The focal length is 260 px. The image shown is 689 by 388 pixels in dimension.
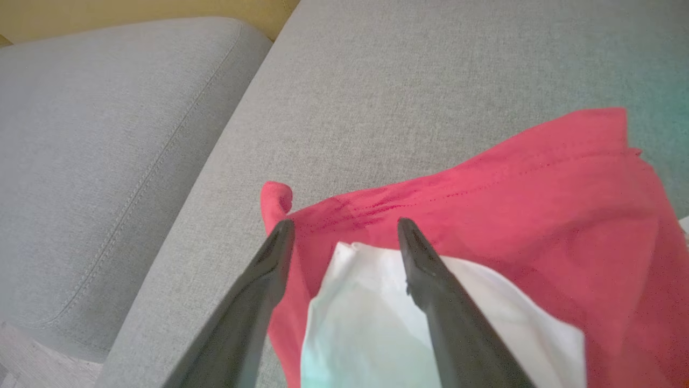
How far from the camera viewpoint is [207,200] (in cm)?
23.6

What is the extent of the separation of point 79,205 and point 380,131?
0.365 metres

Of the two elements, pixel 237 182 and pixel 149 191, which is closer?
pixel 237 182

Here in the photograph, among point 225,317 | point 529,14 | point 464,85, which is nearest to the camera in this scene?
point 225,317

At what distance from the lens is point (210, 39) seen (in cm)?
42.9

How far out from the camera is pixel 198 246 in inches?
8.36

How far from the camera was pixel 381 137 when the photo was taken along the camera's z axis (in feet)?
0.679

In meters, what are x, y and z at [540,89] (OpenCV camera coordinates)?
(0.153, -0.091, 0.200)

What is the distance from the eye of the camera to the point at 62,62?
48.1 cm

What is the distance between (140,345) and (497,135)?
306mm

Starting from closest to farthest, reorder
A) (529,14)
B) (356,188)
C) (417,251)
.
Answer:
(417,251) < (356,188) < (529,14)

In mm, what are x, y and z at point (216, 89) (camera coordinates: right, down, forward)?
(-195, -176, 394)

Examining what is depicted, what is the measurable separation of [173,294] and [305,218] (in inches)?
4.85

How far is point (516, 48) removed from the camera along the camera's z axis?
0.225 m

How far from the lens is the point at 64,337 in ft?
0.898

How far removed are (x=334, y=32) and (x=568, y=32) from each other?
0.230 metres

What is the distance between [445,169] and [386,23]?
0.198 metres

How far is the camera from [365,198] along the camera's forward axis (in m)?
0.179

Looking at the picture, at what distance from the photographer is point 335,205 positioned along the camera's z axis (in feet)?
0.591

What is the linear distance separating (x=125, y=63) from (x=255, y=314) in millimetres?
551

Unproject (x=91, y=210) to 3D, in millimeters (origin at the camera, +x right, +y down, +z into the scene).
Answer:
(-301, 7, 301)

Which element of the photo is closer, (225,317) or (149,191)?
(225,317)
